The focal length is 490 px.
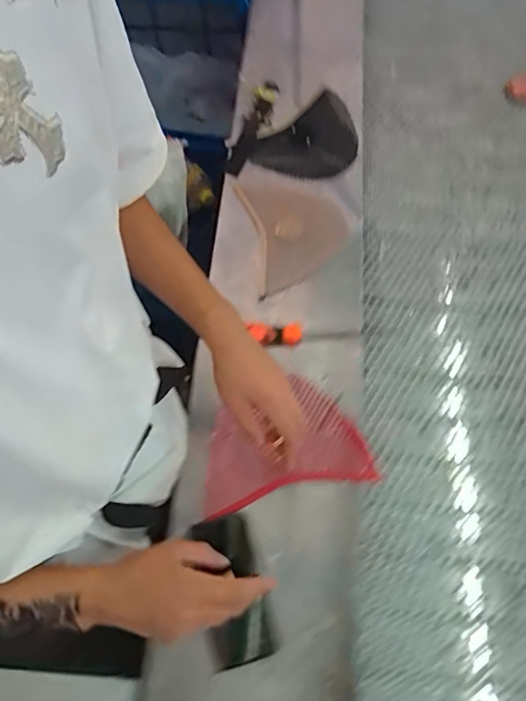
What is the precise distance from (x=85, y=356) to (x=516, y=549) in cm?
61.2

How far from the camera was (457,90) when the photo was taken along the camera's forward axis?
0.981m

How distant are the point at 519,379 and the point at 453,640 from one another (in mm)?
382

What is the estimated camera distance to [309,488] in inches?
25.80

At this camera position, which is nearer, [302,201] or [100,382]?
[100,382]

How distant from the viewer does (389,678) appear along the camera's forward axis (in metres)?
0.588

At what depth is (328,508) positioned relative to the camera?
648mm

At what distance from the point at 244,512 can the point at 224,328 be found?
27.2 cm

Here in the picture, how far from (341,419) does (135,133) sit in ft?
1.472

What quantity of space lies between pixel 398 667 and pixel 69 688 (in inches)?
15.48

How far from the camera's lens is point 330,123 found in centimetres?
89.5

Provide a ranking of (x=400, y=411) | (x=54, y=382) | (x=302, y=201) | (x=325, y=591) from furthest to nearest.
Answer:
(x=302, y=201) > (x=400, y=411) > (x=325, y=591) > (x=54, y=382)

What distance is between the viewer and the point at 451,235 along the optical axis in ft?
2.784

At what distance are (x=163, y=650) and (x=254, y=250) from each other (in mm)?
578

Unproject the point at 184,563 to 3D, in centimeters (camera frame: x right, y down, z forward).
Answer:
(-7.4, 20.0, 45.8)

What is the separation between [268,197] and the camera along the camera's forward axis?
2.755 feet

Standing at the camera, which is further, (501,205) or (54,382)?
(501,205)

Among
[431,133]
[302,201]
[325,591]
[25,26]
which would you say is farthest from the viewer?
[431,133]

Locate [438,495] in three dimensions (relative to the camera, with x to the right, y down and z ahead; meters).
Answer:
(0.241, 0.199, 0.670)

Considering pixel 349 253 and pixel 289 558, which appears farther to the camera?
pixel 349 253

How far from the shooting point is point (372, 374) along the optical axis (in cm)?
73.5

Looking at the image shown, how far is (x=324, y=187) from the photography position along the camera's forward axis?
83.4 centimetres

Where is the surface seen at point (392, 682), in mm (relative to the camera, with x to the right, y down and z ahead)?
(156, 400, 588)
